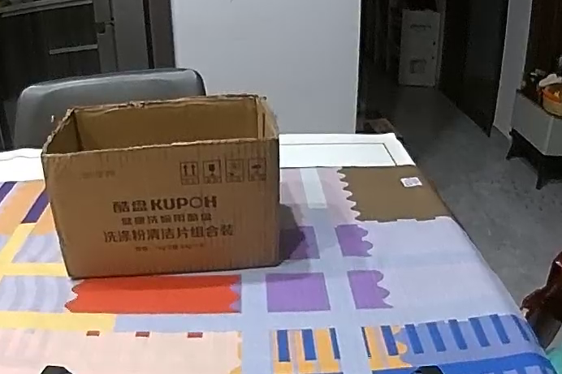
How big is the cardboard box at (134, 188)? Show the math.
True size ~ 23.1 cm
Endpoints: (48, 195), (278, 178)
Size in the image = sqrt((278 - 48)**2 + (195 - 178)**2) = 231 px
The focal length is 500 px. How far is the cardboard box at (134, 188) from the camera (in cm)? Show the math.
Distance = focal length * true size / size in the image = 500 * 23.1 / 231 = 50.0 cm
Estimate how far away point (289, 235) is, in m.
0.606
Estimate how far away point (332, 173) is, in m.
0.744
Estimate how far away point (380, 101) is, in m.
3.262
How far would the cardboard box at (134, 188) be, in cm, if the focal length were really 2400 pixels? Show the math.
Distance = focal length * true size / size in the image = 2400 * 23.1 / 231 = 240.0 cm
